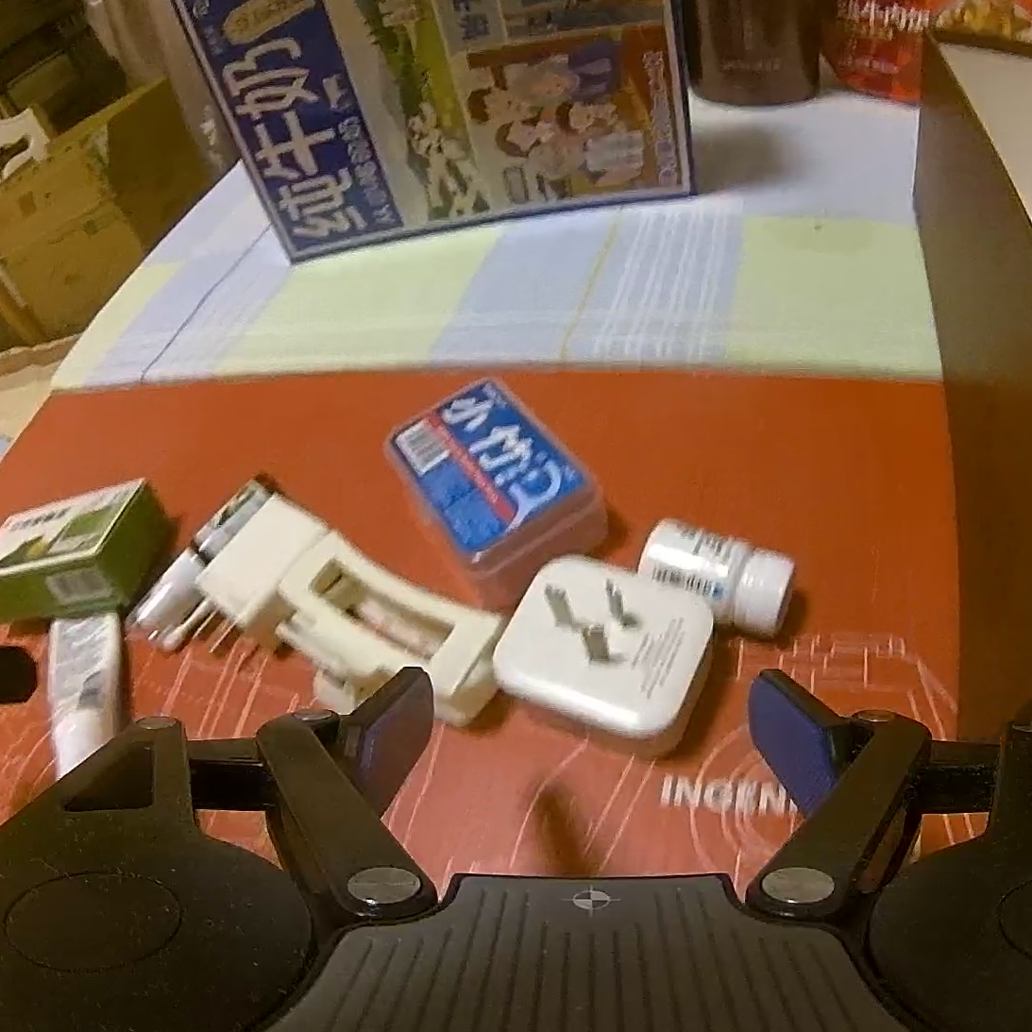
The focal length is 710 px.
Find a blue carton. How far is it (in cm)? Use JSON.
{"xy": [458, 48], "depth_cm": 32.0}
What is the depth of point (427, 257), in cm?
40.6
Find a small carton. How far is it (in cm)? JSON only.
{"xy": [80, 556], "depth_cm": 24.6}
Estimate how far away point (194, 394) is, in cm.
37.0
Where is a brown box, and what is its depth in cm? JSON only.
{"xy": [70, 223], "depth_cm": 90.9}
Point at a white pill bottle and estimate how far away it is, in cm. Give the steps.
Position in the image: (746, 585)
Endpoints: (643, 550), (788, 602)
Size in the image = sqrt((788 - 643)^2 + (602 - 550)^2) = 154 px
Physical size: about 4.8 cm
Depth = focal length * physical size / size in the image = 710 * 4.8 / 154 = 22.1 cm
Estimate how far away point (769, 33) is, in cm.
43.5
